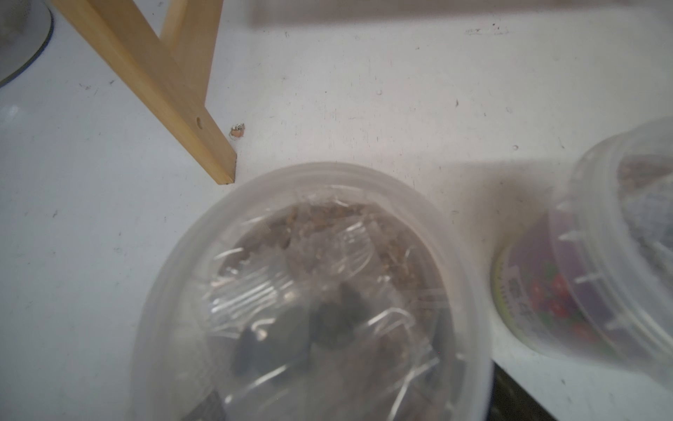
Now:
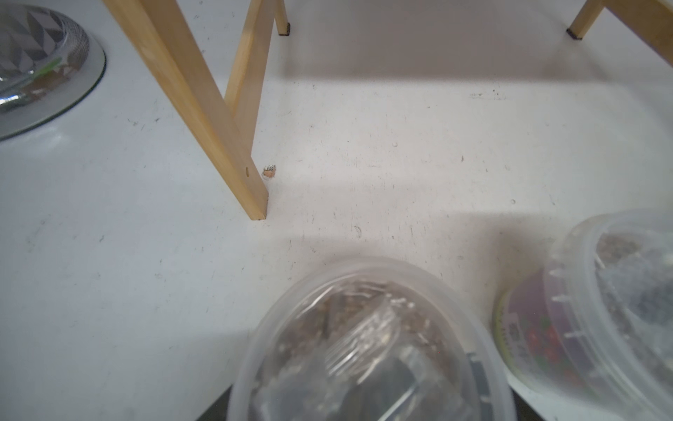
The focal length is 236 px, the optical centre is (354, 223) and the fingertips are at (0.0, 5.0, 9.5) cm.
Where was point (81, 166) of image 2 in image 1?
[30, 139]
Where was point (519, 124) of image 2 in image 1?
[523, 60]
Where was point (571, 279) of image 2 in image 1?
[585, 211]
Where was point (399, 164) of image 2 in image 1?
[384, 114]
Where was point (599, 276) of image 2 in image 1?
[622, 207]
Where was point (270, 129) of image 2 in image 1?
[237, 85]
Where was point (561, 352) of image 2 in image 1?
[570, 303]
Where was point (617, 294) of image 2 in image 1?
[646, 227]
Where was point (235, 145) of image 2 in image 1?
[176, 87]
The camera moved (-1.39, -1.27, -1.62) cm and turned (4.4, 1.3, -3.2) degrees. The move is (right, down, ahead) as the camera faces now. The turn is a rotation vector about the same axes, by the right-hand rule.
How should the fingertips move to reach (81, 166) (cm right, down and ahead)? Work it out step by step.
Match in image 1: (30, 139)
Lens distortion: small
Corrected for the turn = (30, 139) rotated by (-4.4, -1.3, 3.2) degrees = (28, 139)
Disparity in x = 28 - 81 = -53 px
Pixels from centre = 28 - 354 = -326 px
Depth = (focal length * move right - pixels from centre * move ahead) / disparity = (236 * (-1.39) - (-326) * (-1.62)) / (-53) = (-328.04 - 528.12) / (-53) = -856.16 / (-53) = 16.2 cm
Right of the camera: about -18.8 cm
Down from the camera: about -3.7 cm
Offset = (right, down, depth) - fingertips = (-18.8, -3.7, 16.2) - (0.0, 5.0, 9.5) = (-18.8, -8.7, 6.7) cm
Between the fingers? no
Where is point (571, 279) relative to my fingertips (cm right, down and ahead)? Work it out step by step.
Match in image 1: (585, 211)
Lens distortion: small, but non-square pixels can throw off triangulation
Estimated depth: about 7.9 cm
Right of the camera: about 7.3 cm
Down from the camera: about 1.7 cm
Offset = (right, down, depth) - fingertips = (7.3, 1.7, 7.9) - (0.0, 5.0, 9.5) = (7.3, -3.3, -1.6) cm
Between the fingers? no
